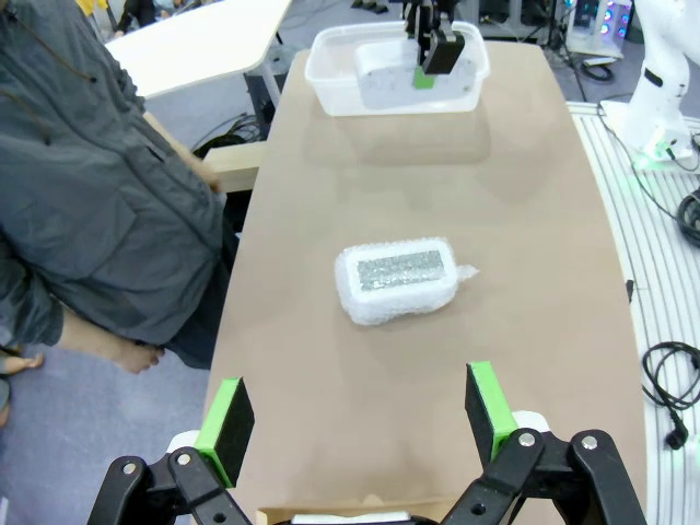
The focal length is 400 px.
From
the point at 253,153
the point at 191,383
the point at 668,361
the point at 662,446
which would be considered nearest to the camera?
the point at 662,446

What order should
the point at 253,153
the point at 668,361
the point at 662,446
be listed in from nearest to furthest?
the point at 662,446 → the point at 668,361 → the point at 253,153

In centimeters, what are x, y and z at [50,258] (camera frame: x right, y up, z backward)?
(-41.9, 1.4, -44.0)

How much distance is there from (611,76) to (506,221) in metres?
2.333

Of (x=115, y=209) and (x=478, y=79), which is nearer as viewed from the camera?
(x=115, y=209)

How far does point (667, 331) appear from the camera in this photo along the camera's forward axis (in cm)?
56.2

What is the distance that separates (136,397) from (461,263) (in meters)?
1.617

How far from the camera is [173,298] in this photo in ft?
2.073

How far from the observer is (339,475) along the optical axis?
17.30 inches

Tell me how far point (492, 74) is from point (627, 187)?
1.265 ft

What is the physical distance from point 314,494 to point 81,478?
5.642ft

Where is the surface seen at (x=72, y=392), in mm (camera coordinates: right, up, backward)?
(-1428, -626, -1602)

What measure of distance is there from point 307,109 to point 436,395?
1.940 ft

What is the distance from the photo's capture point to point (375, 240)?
58.8cm

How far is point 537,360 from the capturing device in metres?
0.467

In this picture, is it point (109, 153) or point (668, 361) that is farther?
point (668, 361)

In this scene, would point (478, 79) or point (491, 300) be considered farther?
point (478, 79)

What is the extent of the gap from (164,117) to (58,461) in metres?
2.229

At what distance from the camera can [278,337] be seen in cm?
53.7

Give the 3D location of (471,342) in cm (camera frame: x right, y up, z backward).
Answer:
(15.4, -9.5, -49.3)

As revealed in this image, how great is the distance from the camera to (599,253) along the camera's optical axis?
520mm

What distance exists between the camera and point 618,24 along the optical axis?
75.70 inches

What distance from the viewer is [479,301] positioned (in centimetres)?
51.9
